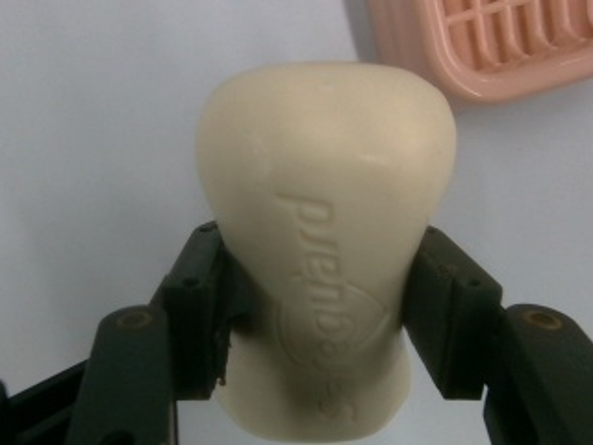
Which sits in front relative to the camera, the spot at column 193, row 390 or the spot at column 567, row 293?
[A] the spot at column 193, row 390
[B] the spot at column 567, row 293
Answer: A
